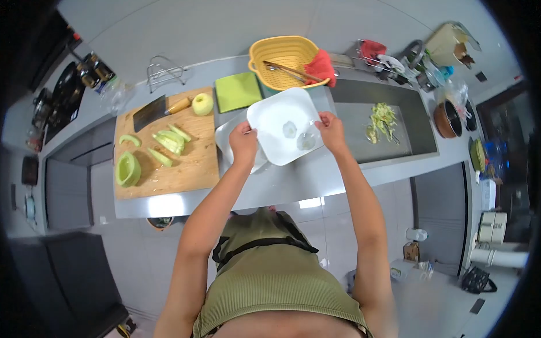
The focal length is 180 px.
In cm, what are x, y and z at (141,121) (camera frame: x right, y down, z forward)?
(-49.0, -18.5, 52.7)

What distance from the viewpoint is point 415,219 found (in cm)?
122.7

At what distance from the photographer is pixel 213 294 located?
0.202 meters

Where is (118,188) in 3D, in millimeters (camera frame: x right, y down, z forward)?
(-573, 70, 481)

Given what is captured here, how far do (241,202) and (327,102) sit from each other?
0.463 metres

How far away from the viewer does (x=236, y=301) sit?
0.186 meters

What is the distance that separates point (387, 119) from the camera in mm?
820

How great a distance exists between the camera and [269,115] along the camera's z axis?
1.495 feet

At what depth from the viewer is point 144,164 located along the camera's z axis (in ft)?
1.638

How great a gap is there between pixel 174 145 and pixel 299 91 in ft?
1.335

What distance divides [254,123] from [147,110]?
43.6cm

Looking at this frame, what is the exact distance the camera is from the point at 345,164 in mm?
380

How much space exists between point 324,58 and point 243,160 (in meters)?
0.454

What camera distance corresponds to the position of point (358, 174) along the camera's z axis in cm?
36.7

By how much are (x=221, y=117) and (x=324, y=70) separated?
0.386 meters

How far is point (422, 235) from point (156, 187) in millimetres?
1969

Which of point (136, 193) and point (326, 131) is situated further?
point (136, 193)

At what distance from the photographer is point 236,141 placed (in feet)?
1.245

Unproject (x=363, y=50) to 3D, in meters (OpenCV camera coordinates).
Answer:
(0.379, -0.486, 0.530)
